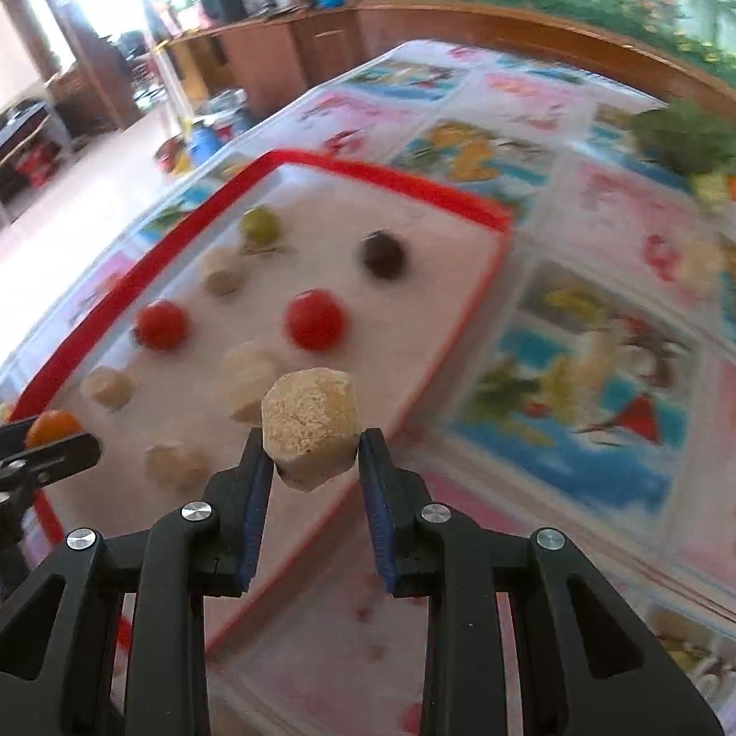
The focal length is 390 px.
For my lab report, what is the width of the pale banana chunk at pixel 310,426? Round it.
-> 1 in.
